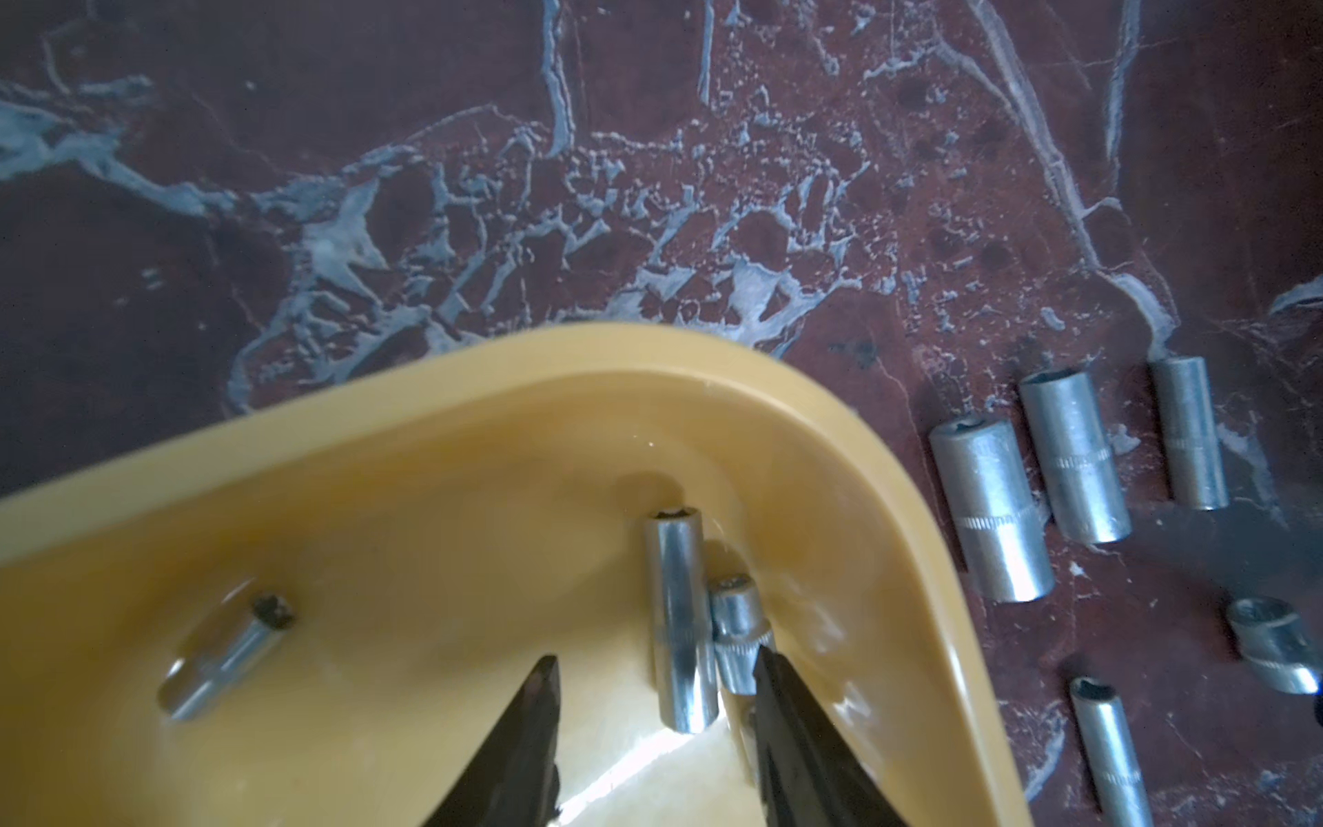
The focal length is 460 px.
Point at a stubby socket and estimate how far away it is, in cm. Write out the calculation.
Pixel: (739, 617)
Edge pixels: (714, 642), (770, 631)
Size in pixels = sqrt((770 - 714)^2 + (642 - 631)^2) = 57 px
Physical size: about 1.4 cm
Distance = focal length * physical size / size in pixels = 460 * 1.4 / 57 = 11.3 cm
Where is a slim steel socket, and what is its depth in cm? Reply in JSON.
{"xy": [674, 608], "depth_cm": 11.0}
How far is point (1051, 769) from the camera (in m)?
0.150
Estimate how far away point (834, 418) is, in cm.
6.3
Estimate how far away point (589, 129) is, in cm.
12.1
